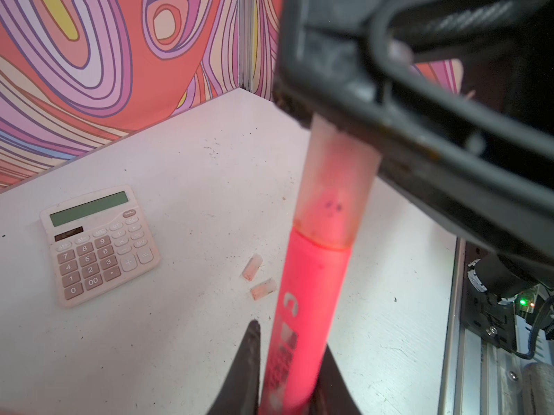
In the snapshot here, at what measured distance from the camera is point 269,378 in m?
0.06

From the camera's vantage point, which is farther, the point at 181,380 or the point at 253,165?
the point at 253,165

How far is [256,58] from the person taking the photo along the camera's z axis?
75.9cm

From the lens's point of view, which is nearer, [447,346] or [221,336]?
[221,336]

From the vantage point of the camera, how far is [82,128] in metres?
0.49

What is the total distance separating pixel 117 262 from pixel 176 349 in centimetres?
14.1

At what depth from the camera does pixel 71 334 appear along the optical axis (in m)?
0.28

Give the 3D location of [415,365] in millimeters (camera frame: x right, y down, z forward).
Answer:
(181, 194, 305)

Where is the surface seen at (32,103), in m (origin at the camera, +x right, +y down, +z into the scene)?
(-0.433, -0.172, 0.413)

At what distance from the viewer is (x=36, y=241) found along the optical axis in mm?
351

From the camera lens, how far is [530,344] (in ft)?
1.08

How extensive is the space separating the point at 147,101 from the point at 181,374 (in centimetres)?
56.7

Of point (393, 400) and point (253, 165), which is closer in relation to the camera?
point (393, 400)

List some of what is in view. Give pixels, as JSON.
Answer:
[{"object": "pink-red pen", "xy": [308, 295]}, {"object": "translucent pen cap", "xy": [337, 186]}]

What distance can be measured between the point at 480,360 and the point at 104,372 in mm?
477

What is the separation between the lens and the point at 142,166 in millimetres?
480

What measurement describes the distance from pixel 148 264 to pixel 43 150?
34.3cm

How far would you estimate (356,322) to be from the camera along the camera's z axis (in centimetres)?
33.1
